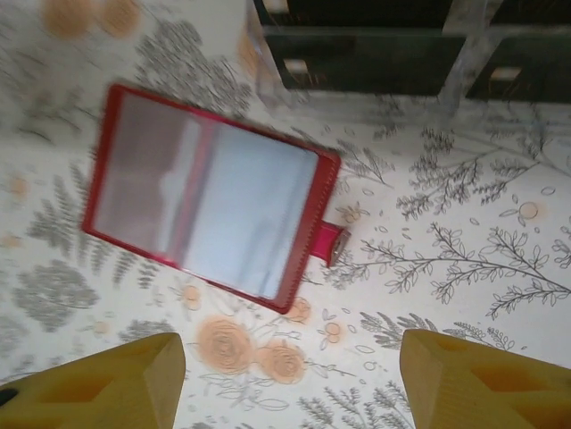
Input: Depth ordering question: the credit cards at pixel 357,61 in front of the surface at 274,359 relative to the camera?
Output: yes
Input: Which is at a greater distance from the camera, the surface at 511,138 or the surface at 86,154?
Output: My answer is the surface at 86,154.
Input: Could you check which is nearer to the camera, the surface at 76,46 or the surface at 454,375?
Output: The surface at 454,375 sits closer.
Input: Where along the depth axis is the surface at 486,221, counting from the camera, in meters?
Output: Around 0.193 metres.
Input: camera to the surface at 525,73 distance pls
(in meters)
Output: Maybe 0.157 metres.
